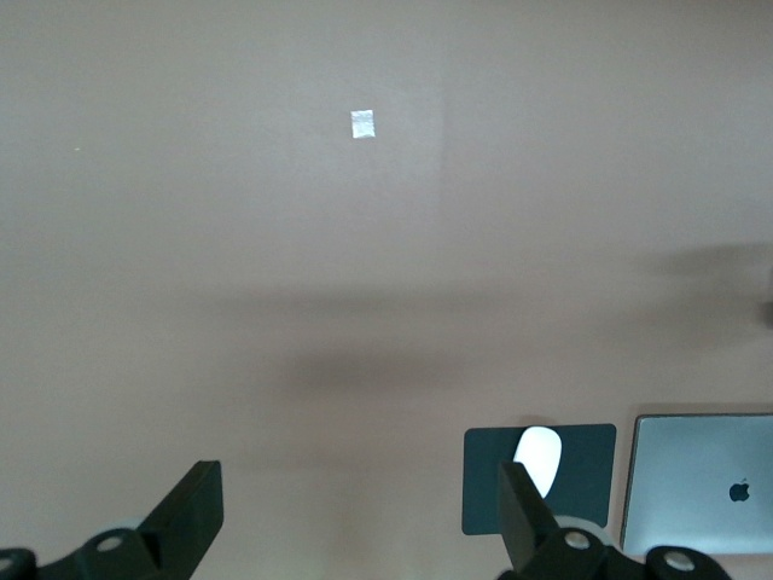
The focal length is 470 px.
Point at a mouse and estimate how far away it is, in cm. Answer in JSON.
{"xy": [538, 452], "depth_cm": 61.2}
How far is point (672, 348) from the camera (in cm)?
60.6
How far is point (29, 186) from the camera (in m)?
0.53
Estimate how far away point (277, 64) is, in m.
0.52
